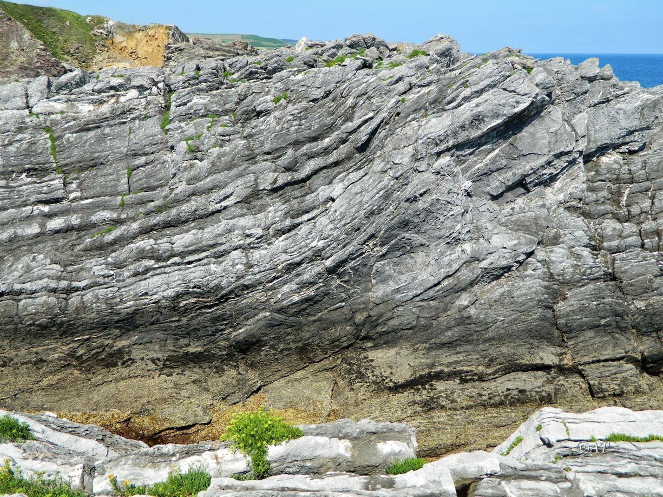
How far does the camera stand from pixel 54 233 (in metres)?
20.4

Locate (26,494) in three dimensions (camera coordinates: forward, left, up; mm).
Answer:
(12352, 8377, -6736)

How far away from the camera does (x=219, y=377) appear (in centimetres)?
1991

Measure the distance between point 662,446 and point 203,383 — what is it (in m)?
16.8

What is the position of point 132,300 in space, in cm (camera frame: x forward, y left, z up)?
(1944, 858, -223)

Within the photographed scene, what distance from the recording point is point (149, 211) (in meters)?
20.6

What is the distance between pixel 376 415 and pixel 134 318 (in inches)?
441

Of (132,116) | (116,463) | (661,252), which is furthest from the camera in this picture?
(132,116)

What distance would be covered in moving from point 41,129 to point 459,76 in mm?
20117

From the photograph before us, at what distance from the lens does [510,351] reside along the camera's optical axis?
62.6 feet

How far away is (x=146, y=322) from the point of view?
772 inches

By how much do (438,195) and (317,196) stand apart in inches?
208

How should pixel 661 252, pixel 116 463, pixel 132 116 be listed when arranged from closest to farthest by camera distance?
pixel 116 463, pixel 661 252, pixel 132 116

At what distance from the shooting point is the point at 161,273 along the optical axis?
1970 cm

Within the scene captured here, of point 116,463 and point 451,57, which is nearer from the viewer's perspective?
point 116,463

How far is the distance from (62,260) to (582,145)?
23.8 meters

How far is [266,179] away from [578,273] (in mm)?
14195

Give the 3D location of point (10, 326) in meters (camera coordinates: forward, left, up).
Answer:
(19.17, 13.67, -3.31)

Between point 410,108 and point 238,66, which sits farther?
point 238,66

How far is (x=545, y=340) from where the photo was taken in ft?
62.3

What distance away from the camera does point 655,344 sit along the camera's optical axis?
1845 cm

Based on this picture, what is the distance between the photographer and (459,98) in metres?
20.0

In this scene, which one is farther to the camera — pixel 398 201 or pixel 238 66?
pixel 238 66
